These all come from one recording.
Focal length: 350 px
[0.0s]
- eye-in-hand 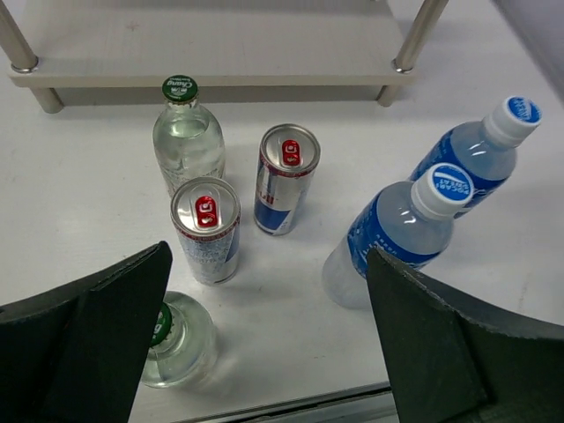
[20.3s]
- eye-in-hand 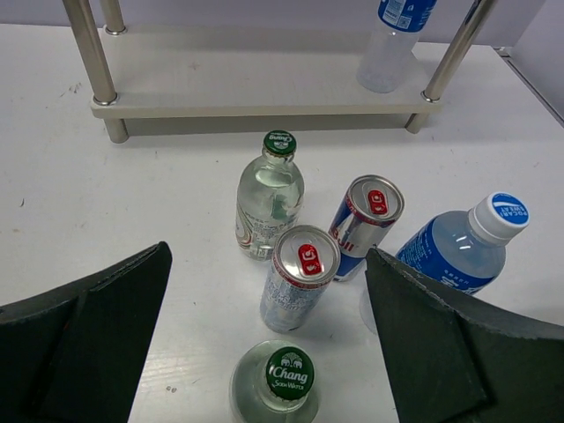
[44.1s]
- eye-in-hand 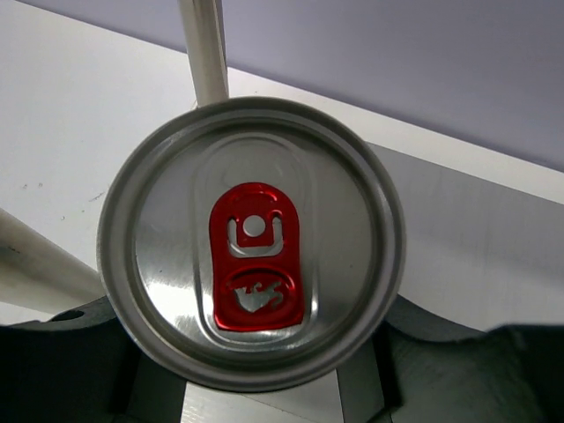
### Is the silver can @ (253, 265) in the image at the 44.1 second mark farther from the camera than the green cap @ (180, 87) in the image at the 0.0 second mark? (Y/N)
N

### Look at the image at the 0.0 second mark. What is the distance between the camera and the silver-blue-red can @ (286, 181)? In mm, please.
295

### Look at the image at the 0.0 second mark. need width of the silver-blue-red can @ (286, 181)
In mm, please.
48

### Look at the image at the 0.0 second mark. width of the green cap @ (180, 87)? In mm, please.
26

